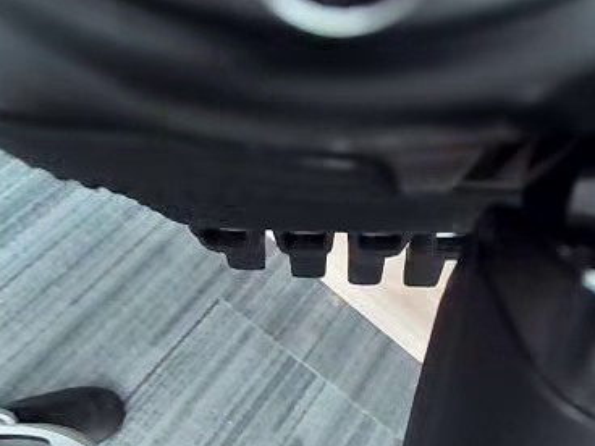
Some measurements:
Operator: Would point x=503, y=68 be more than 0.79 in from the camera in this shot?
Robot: yes
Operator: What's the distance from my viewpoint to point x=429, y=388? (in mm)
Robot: 62 mm
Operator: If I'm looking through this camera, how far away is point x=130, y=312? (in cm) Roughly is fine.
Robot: 59 cm
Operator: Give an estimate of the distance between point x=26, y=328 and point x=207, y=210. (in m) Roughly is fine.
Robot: 0.56 m
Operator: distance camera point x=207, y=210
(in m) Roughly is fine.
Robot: 0.08 m
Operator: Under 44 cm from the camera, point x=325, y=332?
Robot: no
